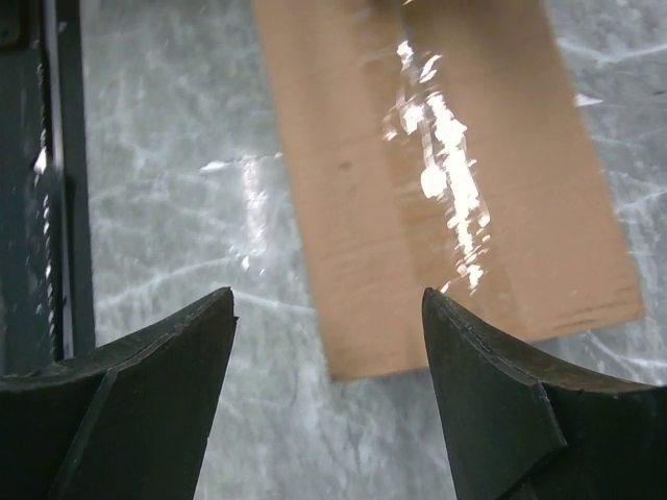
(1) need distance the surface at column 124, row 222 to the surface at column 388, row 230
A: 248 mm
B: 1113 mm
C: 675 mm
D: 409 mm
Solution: A
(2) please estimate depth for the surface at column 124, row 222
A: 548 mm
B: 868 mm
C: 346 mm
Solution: C
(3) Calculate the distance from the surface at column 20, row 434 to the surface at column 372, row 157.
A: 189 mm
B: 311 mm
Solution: A
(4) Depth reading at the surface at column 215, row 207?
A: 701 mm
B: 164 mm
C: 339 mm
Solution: C
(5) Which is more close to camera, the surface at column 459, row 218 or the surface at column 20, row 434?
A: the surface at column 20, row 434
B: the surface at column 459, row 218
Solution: A
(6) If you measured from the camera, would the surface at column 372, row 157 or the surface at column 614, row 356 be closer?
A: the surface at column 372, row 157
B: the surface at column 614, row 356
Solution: A
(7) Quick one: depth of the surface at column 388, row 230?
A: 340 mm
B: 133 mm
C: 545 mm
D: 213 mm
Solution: D
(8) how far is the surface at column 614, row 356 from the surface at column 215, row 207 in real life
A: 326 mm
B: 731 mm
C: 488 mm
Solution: A
